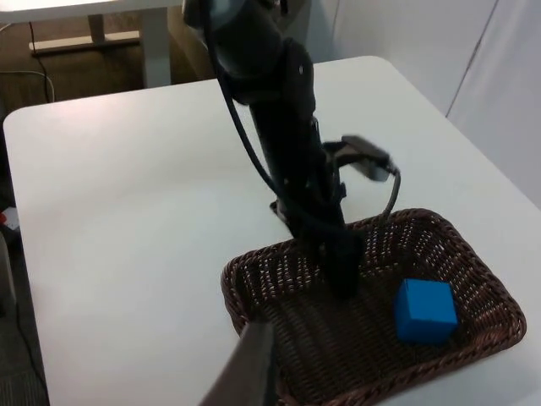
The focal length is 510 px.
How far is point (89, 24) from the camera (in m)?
2.339
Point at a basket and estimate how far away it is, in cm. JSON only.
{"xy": [341, 354], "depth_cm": 56.4}
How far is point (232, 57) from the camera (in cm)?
38.5
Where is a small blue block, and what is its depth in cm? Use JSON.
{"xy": [425, 315], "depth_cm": 54.3}
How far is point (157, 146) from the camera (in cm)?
76.4
